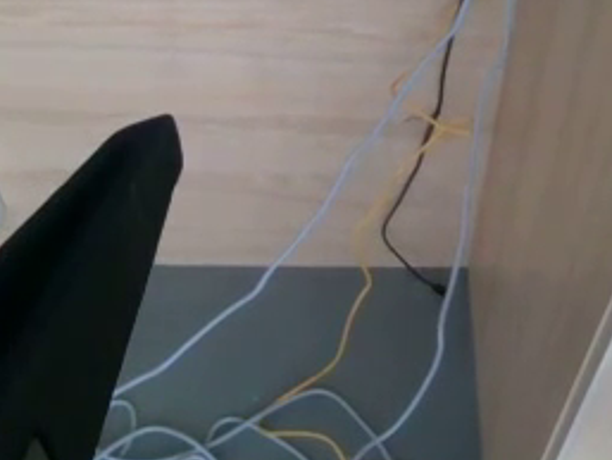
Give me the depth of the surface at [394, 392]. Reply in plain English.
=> The surface at [394, 392] is at a depth of 1.21 meters.
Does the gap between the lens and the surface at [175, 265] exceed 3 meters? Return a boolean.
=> false
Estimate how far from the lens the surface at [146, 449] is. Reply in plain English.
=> The distance between the camera and the surface at [146, 449] comes out to 1.21 meters.
